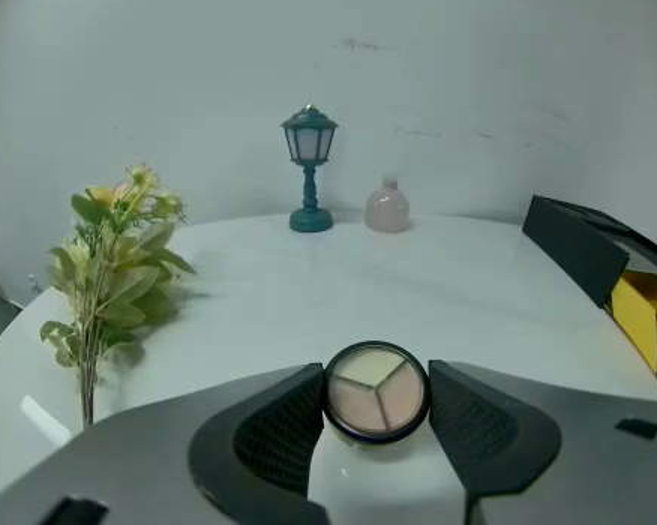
Q1. Depth to pixel (206, 237), please. Give it in cm. Return JSON.
A1. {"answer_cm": 37.1}

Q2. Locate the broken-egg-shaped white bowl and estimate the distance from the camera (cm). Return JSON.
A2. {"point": null, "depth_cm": null}

Q3. Compute the norm of the vector from pixel (549, 150) to pixel (509, 243). Give it in cm. Return JSON.
A3. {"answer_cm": 27.6}

Q4. Can the camera see the round makeup compact right now? Return JSON.
A4. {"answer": true}

